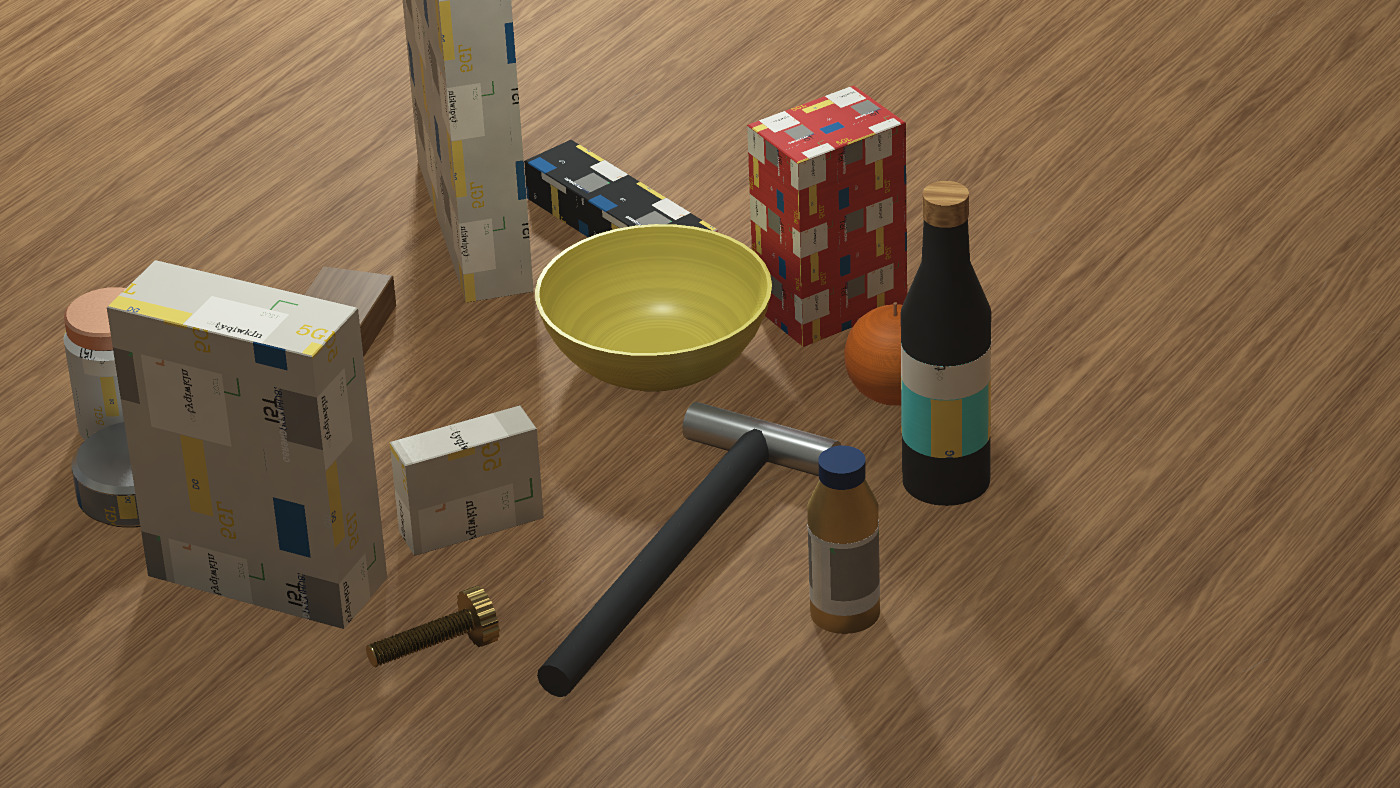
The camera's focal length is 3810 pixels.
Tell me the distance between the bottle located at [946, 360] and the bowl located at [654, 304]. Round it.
~0.3 metres

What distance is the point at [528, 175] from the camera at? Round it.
~2.9 metres

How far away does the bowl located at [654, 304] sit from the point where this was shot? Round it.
~2.8 metres

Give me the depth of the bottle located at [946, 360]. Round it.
~2.5 metres

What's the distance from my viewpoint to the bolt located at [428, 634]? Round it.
~2.5 metres

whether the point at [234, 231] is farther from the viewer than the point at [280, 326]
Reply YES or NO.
YES

